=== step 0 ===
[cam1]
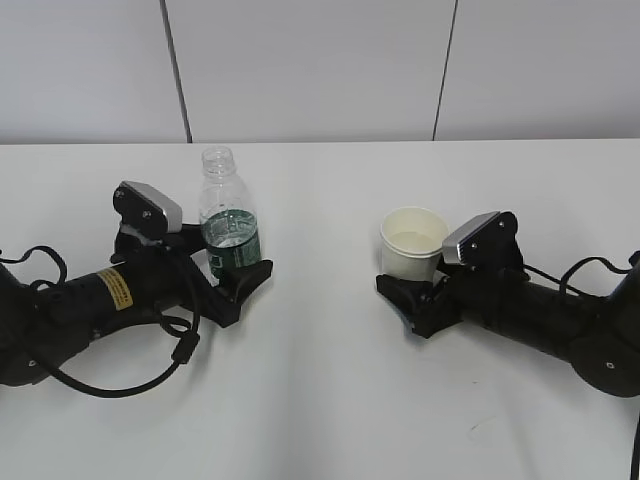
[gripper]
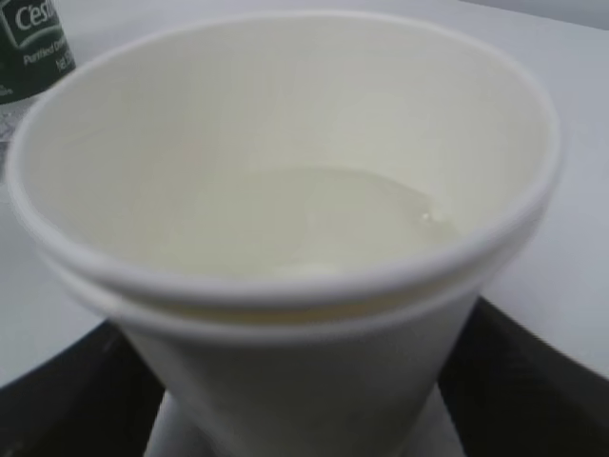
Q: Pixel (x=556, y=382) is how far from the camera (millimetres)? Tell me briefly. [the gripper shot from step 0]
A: The distance between the lens and pixel (x=556, y=382) is 74 mm.
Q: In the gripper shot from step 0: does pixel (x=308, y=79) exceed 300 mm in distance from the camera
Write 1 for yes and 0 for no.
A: 0
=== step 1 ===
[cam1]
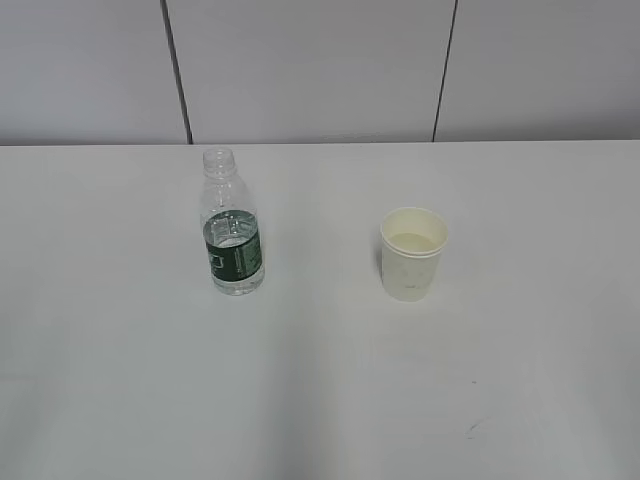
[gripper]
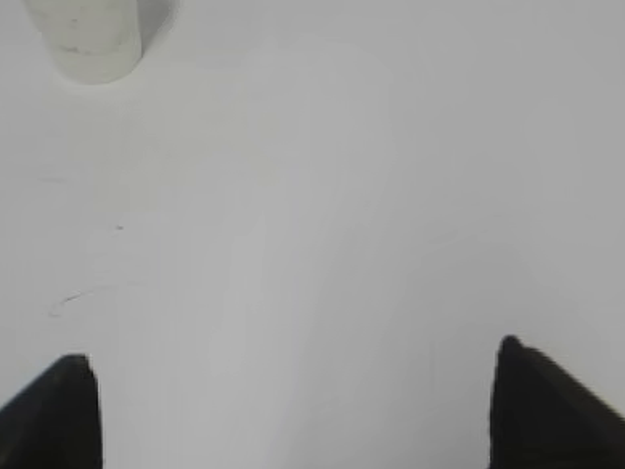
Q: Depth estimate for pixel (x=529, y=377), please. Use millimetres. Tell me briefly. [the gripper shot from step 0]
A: From the lens, pixel (x=529, y=377) is about 76 mm away.
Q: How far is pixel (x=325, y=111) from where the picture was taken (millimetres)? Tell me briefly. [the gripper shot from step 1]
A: The camera sees pixel (x=325, y=111) at a depth of 443 mm.
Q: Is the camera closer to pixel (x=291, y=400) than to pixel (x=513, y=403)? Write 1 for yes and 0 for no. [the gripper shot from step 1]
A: 0
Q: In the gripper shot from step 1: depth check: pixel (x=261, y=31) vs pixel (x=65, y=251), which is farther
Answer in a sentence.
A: Of pixel (x=261, y=31) and pixel (x=65, y=251), the one sitting further away is pixel (x=261, y=31).
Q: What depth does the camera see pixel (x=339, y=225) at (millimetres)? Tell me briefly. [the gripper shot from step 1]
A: The depth of pixel (x=339, y=225) is 400 mm.
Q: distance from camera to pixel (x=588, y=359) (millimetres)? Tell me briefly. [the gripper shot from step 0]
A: Along the camera's viewing axis, pixel (x=588, y=359) is 129 mm out.
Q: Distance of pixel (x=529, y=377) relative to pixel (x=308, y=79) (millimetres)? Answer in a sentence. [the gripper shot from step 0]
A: The segment joining pixel (x=308, y=79) and pixel (x=529, y=377) has a length of 86 mm.
